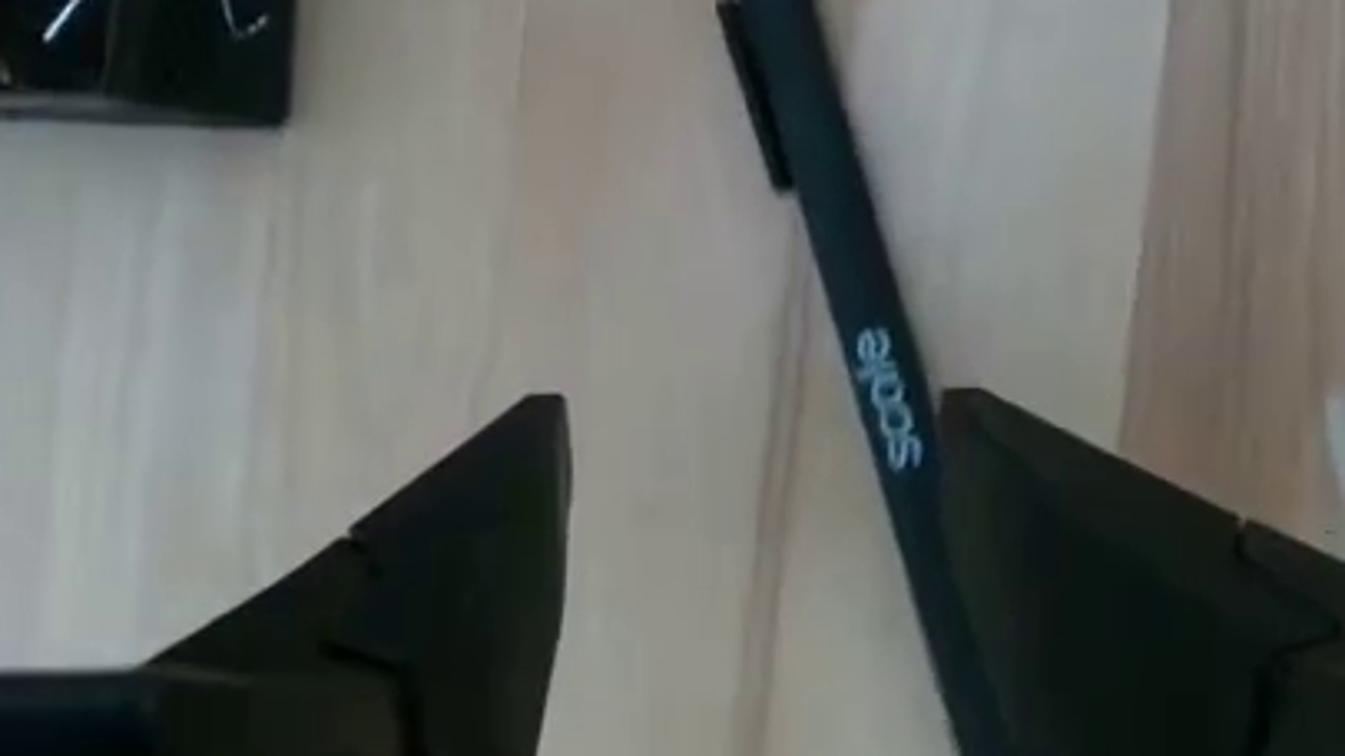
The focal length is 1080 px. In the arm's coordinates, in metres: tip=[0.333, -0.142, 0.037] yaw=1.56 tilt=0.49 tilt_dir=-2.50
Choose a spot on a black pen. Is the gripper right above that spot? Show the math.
Black pen: pixel (829, 263)
Spot straight below the gripper: (817, 386)
Gap right in the picture ≈ 0.003 m
Gap up in the picture ≈ 0.018 m
Picture right, in the arm's axes = (cos(yaw), sin(yaw)) = (cos(1.56), sin(1.56)) = (0.011, 1.000)
Picture up, in the arm's axes = (-sin(yaw), cos(yaw)) = (-1.000, 0.011)
Move = gap right × picture right + gap up × picture up = 0.003 × (0.011, 1.000) + 0.018 × (-1.000, 0.011) = (-0.018, 0.003) m
Goal = tip + move = (0.333, -0.142) + (-0.018, 0.003) = (0.315, -0.139) m
Length of the move = √((-0.018)² + 0.003²) = 0.018 m
Lined up (within 0.02 m)? 0.018 < 0.02, so yes
